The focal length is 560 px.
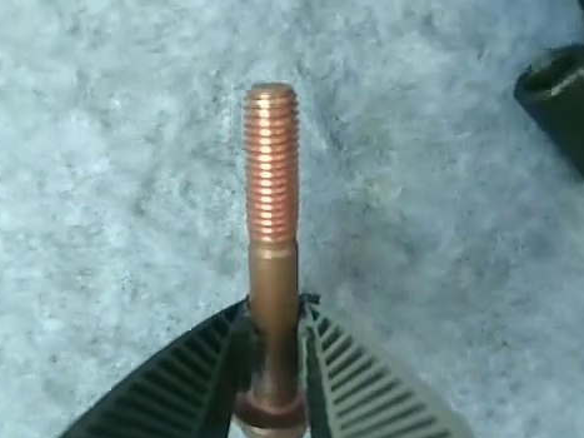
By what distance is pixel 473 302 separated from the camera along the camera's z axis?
0.162 meters

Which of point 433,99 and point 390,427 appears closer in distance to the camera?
point 390,427

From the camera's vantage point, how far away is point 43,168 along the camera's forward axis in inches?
5.28

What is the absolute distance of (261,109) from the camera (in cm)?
9.5

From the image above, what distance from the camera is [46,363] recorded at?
0.521 feet

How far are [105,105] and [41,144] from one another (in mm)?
18

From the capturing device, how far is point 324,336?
10.7 cm

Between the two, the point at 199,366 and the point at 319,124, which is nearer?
the point at 199,366

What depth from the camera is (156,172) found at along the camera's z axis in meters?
0.137

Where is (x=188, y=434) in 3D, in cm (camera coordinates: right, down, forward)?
(-1.5, 3.2, 8.5)

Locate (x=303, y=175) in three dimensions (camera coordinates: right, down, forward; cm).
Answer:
(0.3, -1.1, 14.0)

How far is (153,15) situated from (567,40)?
9.5 centimetres

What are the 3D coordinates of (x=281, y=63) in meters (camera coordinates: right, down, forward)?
(-0.002, -0.035, 0.128)

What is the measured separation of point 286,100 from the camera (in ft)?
0.315

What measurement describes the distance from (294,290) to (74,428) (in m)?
0.046

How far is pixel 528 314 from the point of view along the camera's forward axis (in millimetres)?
166

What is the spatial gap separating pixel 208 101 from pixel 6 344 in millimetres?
88

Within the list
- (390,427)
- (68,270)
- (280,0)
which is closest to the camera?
(390,427)

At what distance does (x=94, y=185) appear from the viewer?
0.450ft

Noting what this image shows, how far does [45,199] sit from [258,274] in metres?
0.063

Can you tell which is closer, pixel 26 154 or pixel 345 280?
pixel 26 154

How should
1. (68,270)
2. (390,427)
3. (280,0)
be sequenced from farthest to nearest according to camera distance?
(68,270), (280,0), (390,427)
